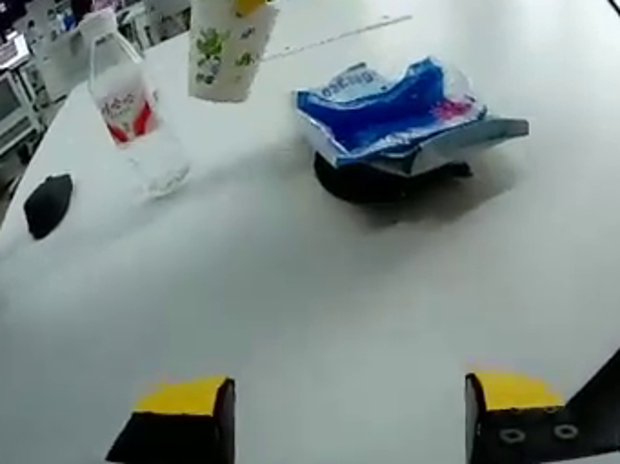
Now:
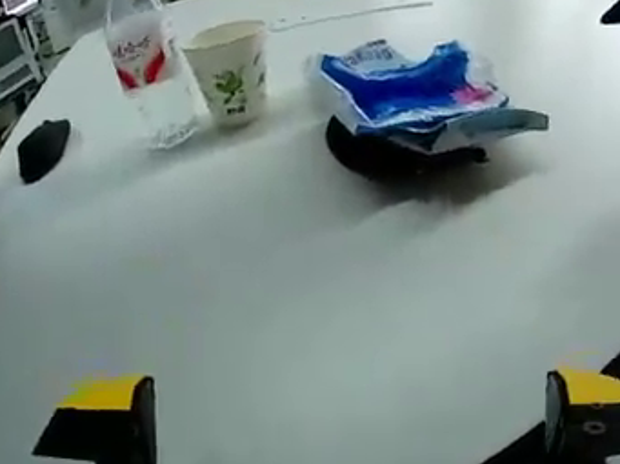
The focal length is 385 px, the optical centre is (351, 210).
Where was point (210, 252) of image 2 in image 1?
[213, 292]
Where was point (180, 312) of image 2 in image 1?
[190, 351]
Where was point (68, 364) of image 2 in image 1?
[91, 408]
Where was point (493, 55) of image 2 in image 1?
[471, 64]
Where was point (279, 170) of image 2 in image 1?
[272, 206]
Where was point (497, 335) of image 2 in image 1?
[490, 346]
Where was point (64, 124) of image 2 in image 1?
[66, 179]
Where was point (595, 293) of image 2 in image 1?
[588, 292]
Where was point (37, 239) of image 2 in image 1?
[51, 292]
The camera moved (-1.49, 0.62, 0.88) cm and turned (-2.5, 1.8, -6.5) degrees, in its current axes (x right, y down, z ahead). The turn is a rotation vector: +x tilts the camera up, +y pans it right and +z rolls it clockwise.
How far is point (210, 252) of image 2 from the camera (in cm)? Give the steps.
In image 1: (213, 292)
Lens distortion: too large to triangulate
Depth ≈ 22.4 cm
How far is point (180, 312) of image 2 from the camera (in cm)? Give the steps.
In image 1: (190, 351)
Lens distortion: too large to triangulate
Depth ≈ 19.3 cm
